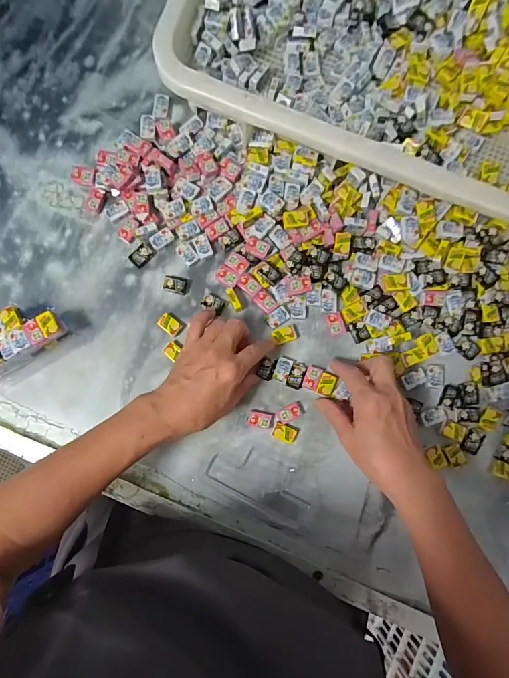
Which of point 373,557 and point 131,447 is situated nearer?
point 131,447

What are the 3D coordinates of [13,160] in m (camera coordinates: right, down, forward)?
(-0.291, -0.207, 0.469)

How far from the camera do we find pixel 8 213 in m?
0.45

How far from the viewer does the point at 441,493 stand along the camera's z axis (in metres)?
0.32

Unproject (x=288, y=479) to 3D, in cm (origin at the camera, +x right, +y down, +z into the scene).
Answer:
(3.8, 16.3, 40.4)

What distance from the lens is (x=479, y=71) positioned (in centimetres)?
46.3

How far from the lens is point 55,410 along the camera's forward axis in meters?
0.41

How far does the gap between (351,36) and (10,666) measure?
64.4 cm

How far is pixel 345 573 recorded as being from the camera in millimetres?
389

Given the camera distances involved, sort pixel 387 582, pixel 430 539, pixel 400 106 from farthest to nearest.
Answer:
pixel 400 106
pixel 387 582
pixel 430 539

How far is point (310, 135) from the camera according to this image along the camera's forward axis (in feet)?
1.41

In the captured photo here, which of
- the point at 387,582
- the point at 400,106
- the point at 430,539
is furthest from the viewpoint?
the point at 400,106

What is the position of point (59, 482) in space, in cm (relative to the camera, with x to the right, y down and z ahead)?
(-16.3, 12.2, 28.4)

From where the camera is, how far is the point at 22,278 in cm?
44.2

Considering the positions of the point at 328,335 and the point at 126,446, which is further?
the point at 328,335

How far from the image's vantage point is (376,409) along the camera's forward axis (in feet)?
1.14

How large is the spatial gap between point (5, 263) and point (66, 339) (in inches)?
4.67

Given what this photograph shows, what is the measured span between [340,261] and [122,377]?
28.6 cm

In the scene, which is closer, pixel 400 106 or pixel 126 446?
pixel 126 446

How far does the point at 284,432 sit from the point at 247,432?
1.68 inches

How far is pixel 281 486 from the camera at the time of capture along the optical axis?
0.40 meters

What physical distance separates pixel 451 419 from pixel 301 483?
18.2cm

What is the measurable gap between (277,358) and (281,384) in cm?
3.0
